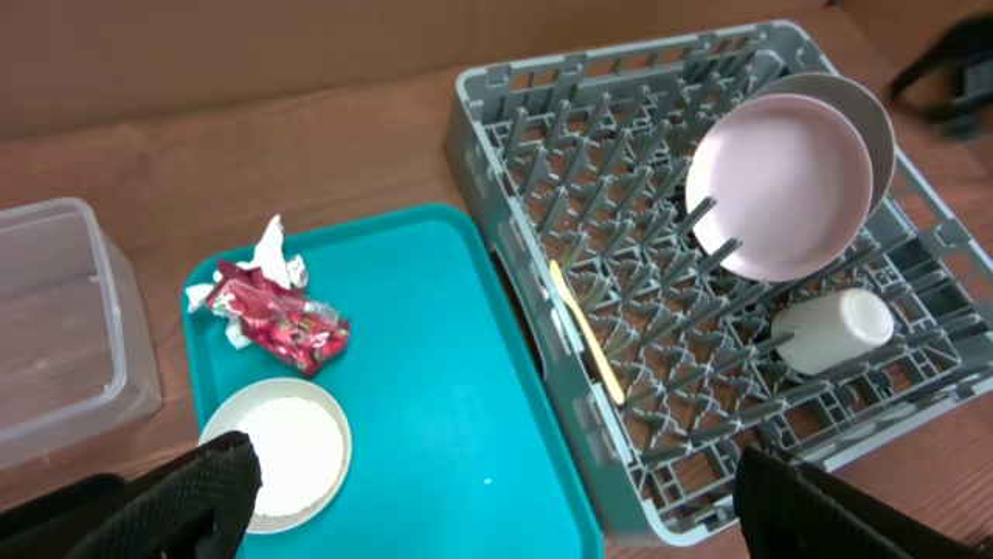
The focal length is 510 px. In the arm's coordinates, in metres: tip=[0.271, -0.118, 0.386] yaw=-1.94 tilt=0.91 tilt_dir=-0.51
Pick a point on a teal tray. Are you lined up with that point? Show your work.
Teal tray: pixel (463, 489)
Going straight down, the gripper lands at: (417, 505)
Error right in the image ≈ 0.040 m
Error up in the image ≈ 0.013 m
Image right, in the arm's axes = (cos(yaw), sin(yaw)) = (cos(-1.94), sin(-1.94)) = (-0.361, -0.933)
Image up, in the arm's axes = (-sin(yaw), cos(yaw)) = (0.933, -0.361)
Move = error right × image right + error up × image up = 0.040 × (-0.361, -0.933) + 0.013 × (0.933, -0.361) = (-0.002, -0.042) m
New position = tip + move = (0.271, -0.118) + (-0.002, -0.042) = (0.269, -0.160) m
Distance to move = √((-0.002)² + (-0.042)²) = 0.042 m
Lined up (within 0.02 m)? 0.042 ≥ 0.02, so no
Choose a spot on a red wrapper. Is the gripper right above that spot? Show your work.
Red wrapper: pixel (295, 325)
Going straight down, the gripper lands at: (417, 505)
Error right in the image ≈ -0.119 m
Error up in the image ≈ 0.142 m
Image right, in the arm's axes = (cos(yaw), sin(yaw)) = (cos(-1.94), sin(-1.94)) = (-0.361, -0.933)
Image up, in the arm's axes = (-sin(yaw), cos(yaw)) = (0.933, -0.361)
Move = error right × image right + error up × image up = -0.119 × (-0.361, -0.933) + 0.142 × (0.933, -0.361) = (0.175, 0.060) m
New position = tip + move = (0.271, -0.118) + (0.175, 0.060) = (0.446, -0.058) m
Distance to move = √(0.175² + 0.060²) = 0.185 m
Lined up (within 0.02 m)? 0.185 ≥ 0.02, so no
